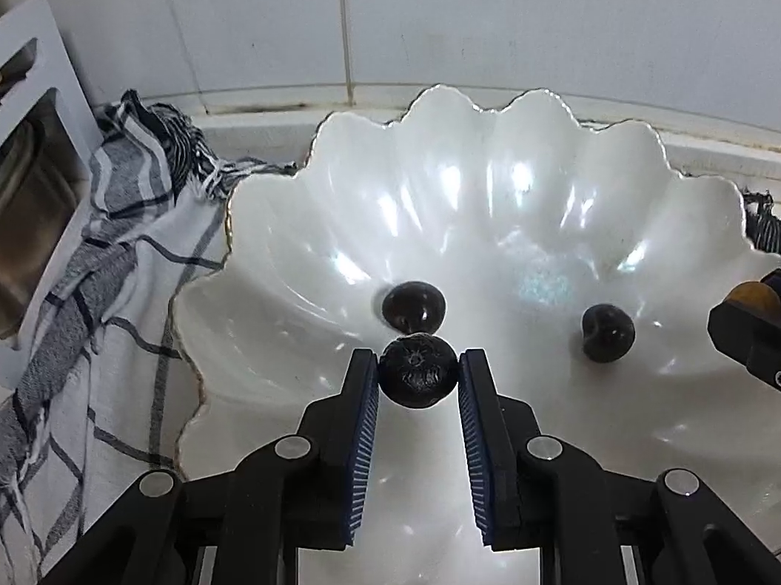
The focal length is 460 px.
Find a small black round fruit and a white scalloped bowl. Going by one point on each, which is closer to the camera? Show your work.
Small black round fruit: pixel (416, 366), depth ≈ 11.8 cm
White scalloped bowl: pixel (531, 216), depth ≈ 26.0 cm
Comparison: 11.8 < 26.0
Answer: small black round fruit
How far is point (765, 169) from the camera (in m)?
0.282
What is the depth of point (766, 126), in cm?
26.9
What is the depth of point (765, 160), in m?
0.277
